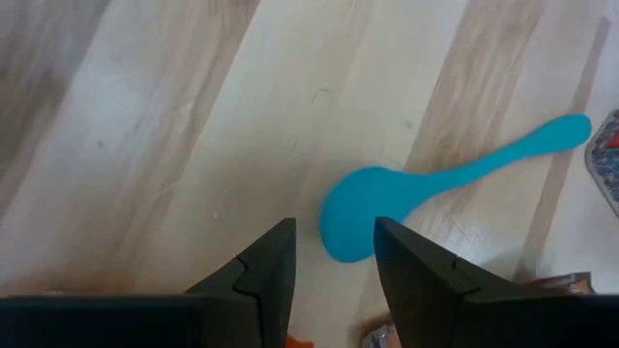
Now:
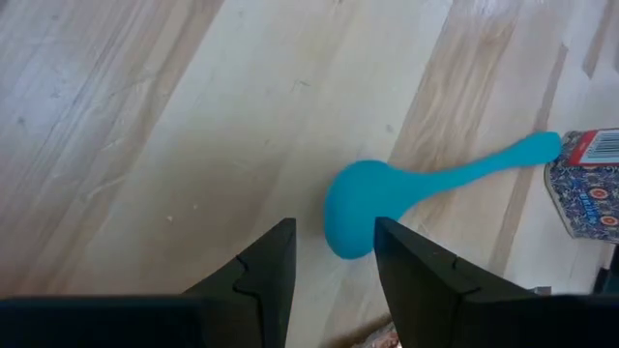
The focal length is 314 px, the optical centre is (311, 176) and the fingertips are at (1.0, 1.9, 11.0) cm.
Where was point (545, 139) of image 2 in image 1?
[573, 123]
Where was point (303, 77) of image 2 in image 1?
[324, 85]
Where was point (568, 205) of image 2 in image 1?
[614, 188]
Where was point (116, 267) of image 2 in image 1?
[174, 258]
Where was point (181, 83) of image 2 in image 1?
[217, 101]
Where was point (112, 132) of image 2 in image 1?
[166, 147]
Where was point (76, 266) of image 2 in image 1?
[144, 258]
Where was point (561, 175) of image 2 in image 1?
[604, 157]
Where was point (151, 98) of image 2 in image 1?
[194, 116]
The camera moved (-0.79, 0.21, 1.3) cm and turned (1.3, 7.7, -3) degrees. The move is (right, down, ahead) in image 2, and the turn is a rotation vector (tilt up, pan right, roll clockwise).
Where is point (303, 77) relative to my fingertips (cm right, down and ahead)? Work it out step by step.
Same point in image 1: (324, 85)
Lens distortion: small
With the camera's turn undone = (324, 85) rotated by (-1.3, -7.7, 3) degrees = (286, 92)
Shift in x = 286 − 303 = -17 px
Pixels from centre = 286 − 311 = -25 px
Depth = (focal length × move right − pixels from centre × move ahead) / shift = (314 × (-0.79) − (-25) × 1.3) / (-17) = (-248.06 − (-32.5)) / (-17) = -215.56 / (-17) = 12.7 cm
Right of the camera = (x − centre x) × depth / focal length = (303 − 311) × 12.7 / 314 = -0.3 cm
Down from the camera = (y − centre y) × depth / focal length = (77 − 176) × 12.7 / 314 = -4.0 cm
Offset = (right, down, depth) − fingertips = (-0.3, -4.0, 12.7) − (1.0, 1.9, 11.0) = (-1.3, -5.9, 1.7) cm
Would the fingertips close on that exact spot? no
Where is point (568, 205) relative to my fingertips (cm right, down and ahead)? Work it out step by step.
Same point in image 1: (614, 188)
Lens distortion: small
With the camera's turn undone = (614, 188) rotated by (-1.3, -7.7, 3) degrees = (541, 207)
Shift in x = 541 − 568 = -27 px
Pixels from centre = 541 − 311 = 230 px
Depth = (focal length × move right − pixels from centre × move ahead) / shift = (314 × (-0.79) − 230 × 1.3) / (-27) = (-248.06 − 299) / (-27) = -547.06 / (-27) = 20.3 cm
Right of the camera ≈ 16.8 cm
Down from the camera ≈ 1.9 cm
Offset = (right, down, depth) − fingertips = (16.8, 1.9, 20.3) − (1.0, 1.9, 11.0) = (15.8, 0.0, 9.3) cm
Would the fingertips close on that exact spot? no
